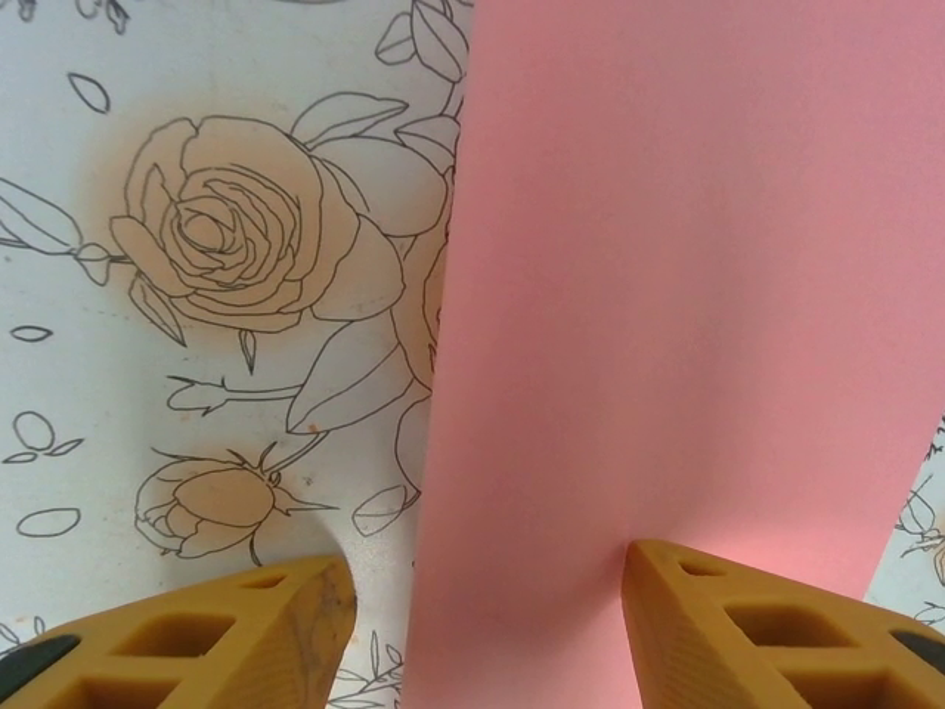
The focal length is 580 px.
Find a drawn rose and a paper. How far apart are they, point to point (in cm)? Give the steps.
Drawn rose: pixel (241, 232), depth ~ 7.1 cm
Paper: pixel (228, 170), depth ~ 6.9 cm
Offset in the image plane ~ 0.7 cm
Depth offset = 7.1 - 6.9 = 0.2 cm
Straight-line distance = sqrt(offset in the image plane**2 + depth offset**2) = sqrt(0.7**2 + 0.2**2) = 0.7 cm
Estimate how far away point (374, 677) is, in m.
0.10
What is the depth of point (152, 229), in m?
0.07
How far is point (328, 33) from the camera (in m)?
0.07
